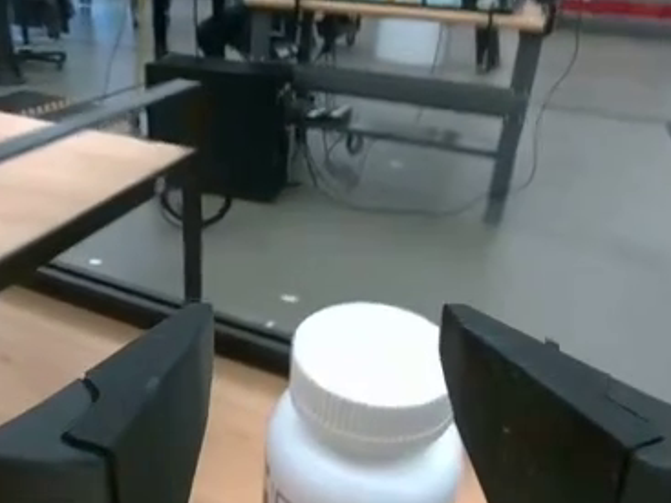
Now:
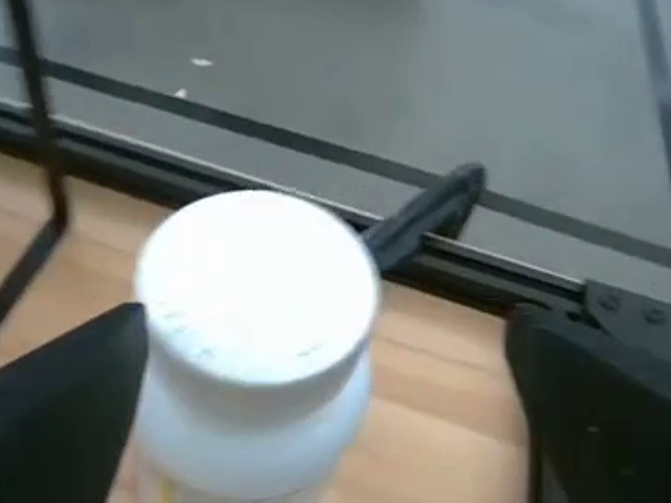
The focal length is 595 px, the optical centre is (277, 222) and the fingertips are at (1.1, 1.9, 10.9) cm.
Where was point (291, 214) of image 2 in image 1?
[392, 319]
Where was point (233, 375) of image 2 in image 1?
[355, 400]
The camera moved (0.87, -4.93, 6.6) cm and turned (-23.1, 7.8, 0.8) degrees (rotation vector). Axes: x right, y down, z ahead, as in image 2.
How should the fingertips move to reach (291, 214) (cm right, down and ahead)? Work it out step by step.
Same point in image 1: (392, 319)
Lens distortion: small
Without the rotation = (392, 319) rotated by (23.1, -7.8, -0.8) degrees = (309, 74)
Disparity in y = 74 - 214 = -140 px
Pixels from centre = 74 - 222 = -148 px
Depth = (focal length * move down - pixels from centre * move ahead) / disparity = (595 * (-4.93) - (-148) * 6.6) / (-140) = (-2933.35 - (-976.8)) / (-140) = -1956.55 / (-140) = 14.0 cm
Right of the camera = (x - centre x) * depth / focal length = (291 - 277) * 14.0 / 595 = 0.3 cm
Down from the camera = (y - centre y) * depth / focal length = (214 - 222) * 14.0 / 595 = -0.2 cm
From the fingertips = (right, down, depth) - fingertips = (0.3, -0.2, 14.0) - (1.1, 1.9, 10.9) = (-0.8, -2.1, 3.1) cm
Between the fingers? no
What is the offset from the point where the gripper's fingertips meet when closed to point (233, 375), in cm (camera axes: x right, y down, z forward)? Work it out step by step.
Same point in image 1: (355, 400)
Lens distortion: small
Without the rotation = (355, 400) rotated by (23.1, -7.8, -0.8) degrees = (272, 154)
Disparity in y = 154 - 375 = -221 px
Pixels from centre = 154 - 222 = -68 px
Depth = (focal length * move down - pixels from centre * move ahead) / disparity = (595 * (-4.93) - (-68) * 6.6) / (-221) = (-2933.35 - (-448.8)) / (-221) = -2484.55 / (-221) = 11.2 cm
Right of the camera = (x - centre x) * depth / focal length = (233 - 277) * 11.2 / 595 = -0.8 cm
Down from the camera = (y - centre y) * depth / focal length = (375 - 222) * 11.2 / 595 = 2.9 cm
From the fingertips = (right, down, depth) - fingertips = (-0.8, 2.9, 11.2) - (1.1, 1.9, 10.9) = (-1.9, 1.0, 0.3) cm
Between the fingers? maybe
